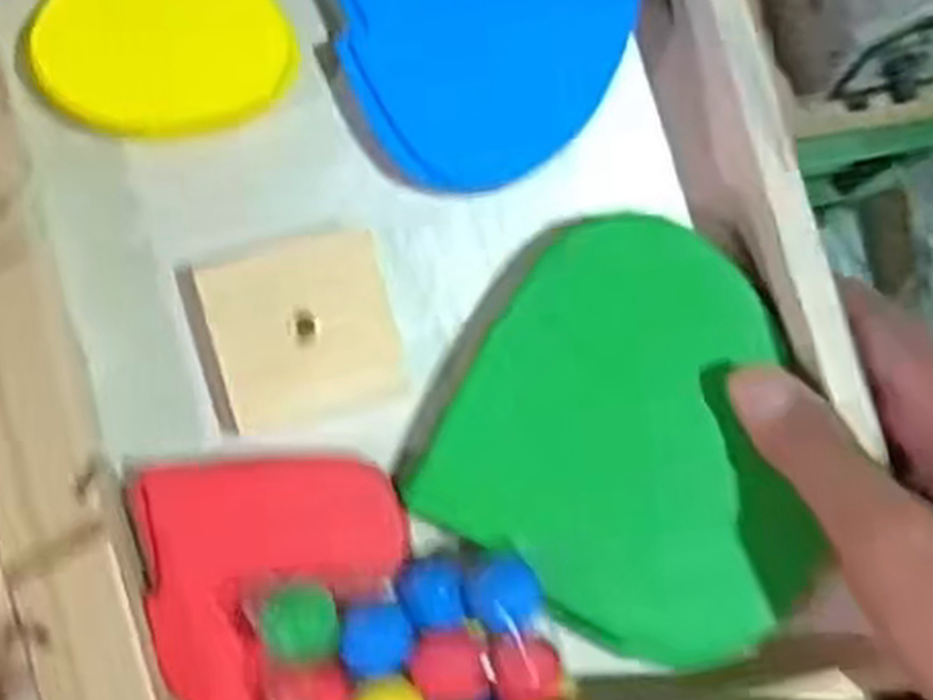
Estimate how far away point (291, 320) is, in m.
0.339
